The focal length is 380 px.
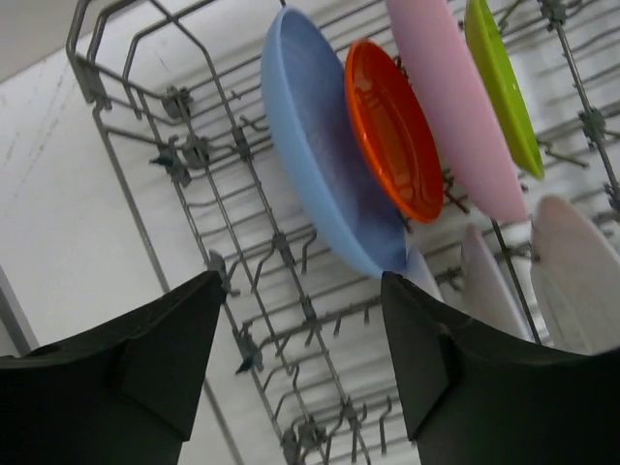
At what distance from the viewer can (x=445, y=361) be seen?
76 millimetres

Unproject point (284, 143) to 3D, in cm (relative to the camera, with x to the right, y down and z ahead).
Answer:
(-1.5, -5.1, 20.4)

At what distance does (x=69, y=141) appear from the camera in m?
0.425

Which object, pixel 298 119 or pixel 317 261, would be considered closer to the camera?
pixel 298 119

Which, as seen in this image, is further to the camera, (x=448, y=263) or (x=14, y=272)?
(x=14, y=272)

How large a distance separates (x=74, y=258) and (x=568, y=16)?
0.570m

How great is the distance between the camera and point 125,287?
43.6cm

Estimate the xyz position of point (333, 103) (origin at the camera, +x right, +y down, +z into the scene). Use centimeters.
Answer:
(1.8, -11.3, 31.7)

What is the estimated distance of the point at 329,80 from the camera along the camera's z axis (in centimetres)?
31.2

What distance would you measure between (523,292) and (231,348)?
32.0cm

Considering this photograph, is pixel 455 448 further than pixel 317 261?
No

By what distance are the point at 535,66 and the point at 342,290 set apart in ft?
0.958

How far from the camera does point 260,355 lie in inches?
16.39

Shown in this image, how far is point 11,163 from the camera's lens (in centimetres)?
43.6

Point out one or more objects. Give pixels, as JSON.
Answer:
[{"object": "blue plate", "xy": [320, 165]}]

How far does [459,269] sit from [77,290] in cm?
43.4

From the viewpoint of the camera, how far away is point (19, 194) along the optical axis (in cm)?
43.9

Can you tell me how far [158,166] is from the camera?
415 millimetres
